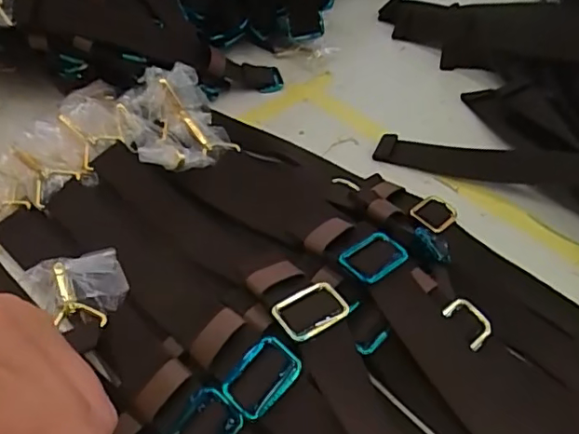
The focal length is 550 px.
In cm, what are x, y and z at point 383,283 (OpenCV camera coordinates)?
(6.1, 4.3, 35.6)

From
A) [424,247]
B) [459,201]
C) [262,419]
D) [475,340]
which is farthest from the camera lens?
[459,201]

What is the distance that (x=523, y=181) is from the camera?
480 mm

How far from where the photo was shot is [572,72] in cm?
54.7

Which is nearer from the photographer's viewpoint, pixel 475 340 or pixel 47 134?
pixel 475 340

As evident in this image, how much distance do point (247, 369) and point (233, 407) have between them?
0.074 ft

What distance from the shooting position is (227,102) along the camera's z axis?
2.013ft

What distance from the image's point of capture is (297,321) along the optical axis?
0.332m

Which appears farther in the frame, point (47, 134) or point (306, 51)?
point (306, 51)

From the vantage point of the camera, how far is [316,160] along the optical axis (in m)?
0.535

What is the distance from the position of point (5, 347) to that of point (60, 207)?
1.051ft

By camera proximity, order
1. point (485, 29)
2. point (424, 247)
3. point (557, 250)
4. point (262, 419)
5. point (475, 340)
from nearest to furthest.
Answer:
point (262, 419) → point (475, 340) → point (424, 247) → point (557, 250) → point (485, 29)

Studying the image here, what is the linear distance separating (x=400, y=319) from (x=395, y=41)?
17.15 inches

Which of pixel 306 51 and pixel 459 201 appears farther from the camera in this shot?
pixel 306 51

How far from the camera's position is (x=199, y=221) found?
462 millimetres

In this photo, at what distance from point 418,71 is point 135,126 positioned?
32.8 cm

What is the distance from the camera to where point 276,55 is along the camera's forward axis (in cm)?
69.0

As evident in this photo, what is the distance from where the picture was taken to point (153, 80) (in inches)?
21.57

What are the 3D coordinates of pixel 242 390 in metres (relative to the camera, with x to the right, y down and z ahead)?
(-0.027, 0.101, 0.318)

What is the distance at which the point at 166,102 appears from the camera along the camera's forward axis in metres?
0.550

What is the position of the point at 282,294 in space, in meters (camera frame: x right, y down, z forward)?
(-0.004, 0.049, 0.346)

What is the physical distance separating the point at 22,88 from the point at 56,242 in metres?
0.276

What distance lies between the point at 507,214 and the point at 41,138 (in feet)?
1.356
